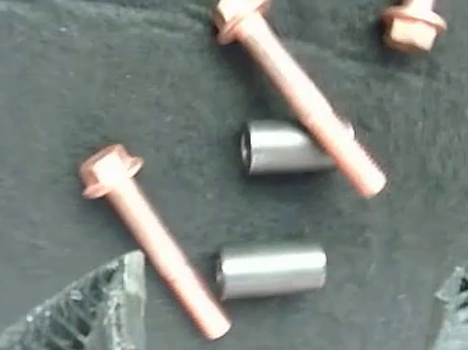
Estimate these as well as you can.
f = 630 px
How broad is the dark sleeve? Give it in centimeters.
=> about 1.6 cm
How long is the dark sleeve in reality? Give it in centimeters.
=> about 3.6 cm
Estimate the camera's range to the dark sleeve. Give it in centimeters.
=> about 20.4 cm
